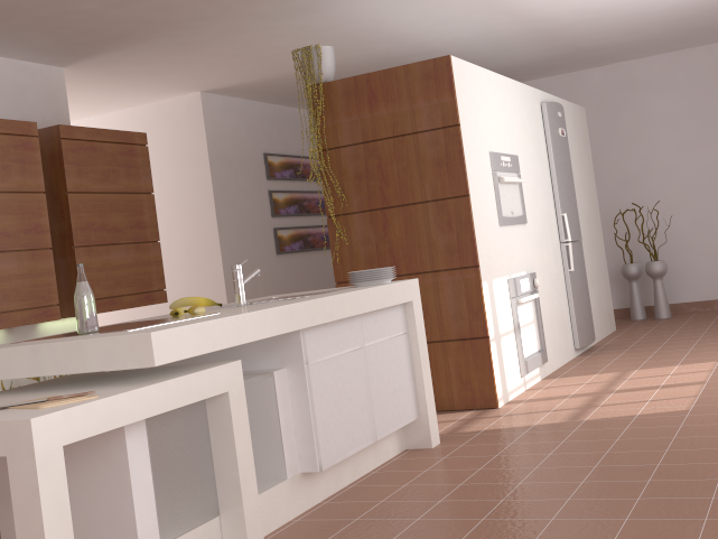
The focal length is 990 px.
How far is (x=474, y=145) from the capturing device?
579cm

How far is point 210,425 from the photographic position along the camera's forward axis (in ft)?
10.8

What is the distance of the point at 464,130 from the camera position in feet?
18.5

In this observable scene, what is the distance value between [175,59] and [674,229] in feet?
17.2

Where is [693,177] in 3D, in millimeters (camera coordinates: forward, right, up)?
(9577, 3192, 880)

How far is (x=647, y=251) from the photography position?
32.1 ft

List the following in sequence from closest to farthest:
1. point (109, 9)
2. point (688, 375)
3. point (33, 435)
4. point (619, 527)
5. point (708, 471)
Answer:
1. point (33, 435)
2. point (619, 527)
3. point (708, 471)
4. point (109, 9)
5. point (688, 375)

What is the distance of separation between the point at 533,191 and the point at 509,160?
0.59 metres

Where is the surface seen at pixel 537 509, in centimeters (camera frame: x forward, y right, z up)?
(346, 61, -82)

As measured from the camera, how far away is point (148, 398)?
113 inches

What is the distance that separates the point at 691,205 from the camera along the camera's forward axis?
9.60 metres

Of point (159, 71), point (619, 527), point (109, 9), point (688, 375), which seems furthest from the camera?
point (159, 71)

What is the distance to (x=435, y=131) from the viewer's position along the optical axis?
5.64m

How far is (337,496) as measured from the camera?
157 inches

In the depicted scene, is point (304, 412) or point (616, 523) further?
point (304, 412)

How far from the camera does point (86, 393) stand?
2.77m

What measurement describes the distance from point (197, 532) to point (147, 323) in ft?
2.42

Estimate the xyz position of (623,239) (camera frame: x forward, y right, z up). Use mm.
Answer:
(9886, 2601, 301)

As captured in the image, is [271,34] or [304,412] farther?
[271,34]

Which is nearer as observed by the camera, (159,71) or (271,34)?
(271,34)

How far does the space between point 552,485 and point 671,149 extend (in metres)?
6.61

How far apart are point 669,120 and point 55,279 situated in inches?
246

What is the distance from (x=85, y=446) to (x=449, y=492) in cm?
149
